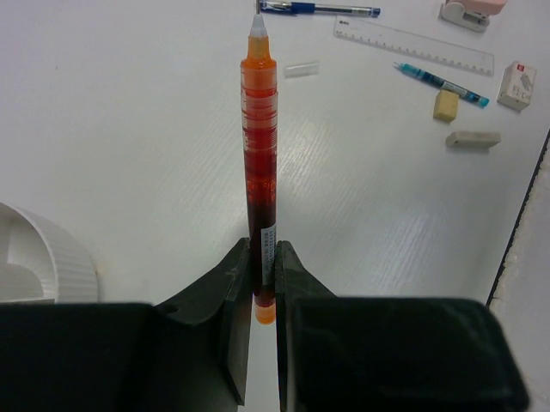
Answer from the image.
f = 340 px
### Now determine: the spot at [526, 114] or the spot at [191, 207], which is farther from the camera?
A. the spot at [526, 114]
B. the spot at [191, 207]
A

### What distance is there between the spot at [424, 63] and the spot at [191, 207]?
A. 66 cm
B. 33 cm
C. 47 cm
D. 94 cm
B

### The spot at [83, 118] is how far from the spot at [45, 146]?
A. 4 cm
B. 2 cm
A

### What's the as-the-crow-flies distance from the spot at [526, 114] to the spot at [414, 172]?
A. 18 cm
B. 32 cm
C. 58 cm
A

